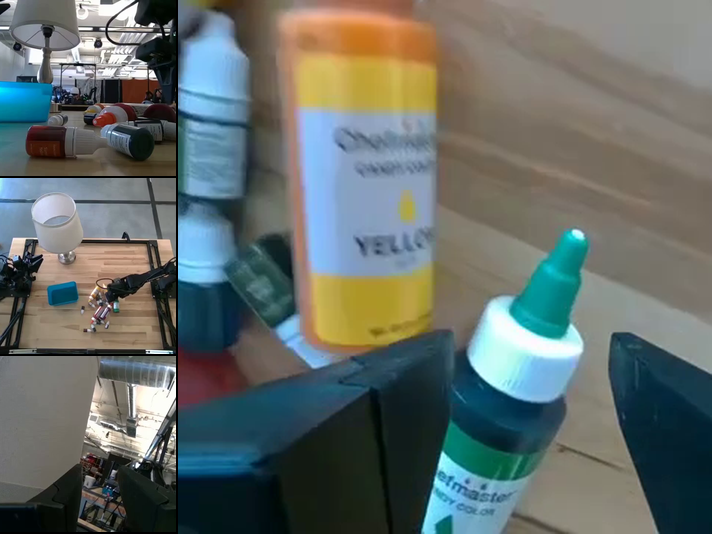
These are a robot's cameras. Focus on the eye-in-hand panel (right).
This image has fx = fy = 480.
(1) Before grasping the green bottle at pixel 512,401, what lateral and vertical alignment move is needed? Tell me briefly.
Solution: The move is 0.2in left and 0.6in down.
